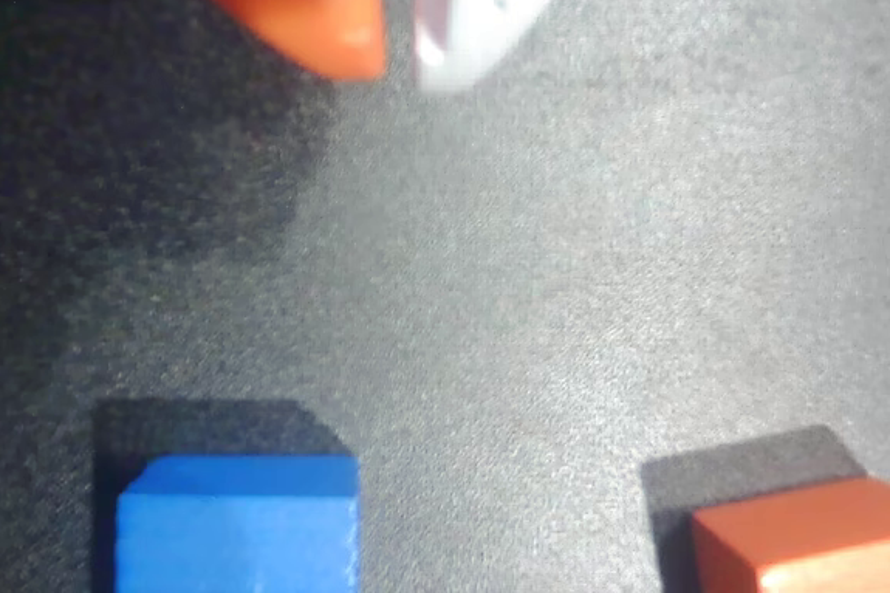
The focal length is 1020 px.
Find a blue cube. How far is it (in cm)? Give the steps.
Location: (214, 524)
Edge pixels: (116, 524), (358, 524)
Apparent size = 358 - 116 = 242 px
True size ≈ 3.5 cm
Depth = focal length × true size / apparent size = 1020 × 3.5 / 242 = 14.8 cm
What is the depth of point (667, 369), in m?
0.18
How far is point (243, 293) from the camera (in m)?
0.17
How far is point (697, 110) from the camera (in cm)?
18.0
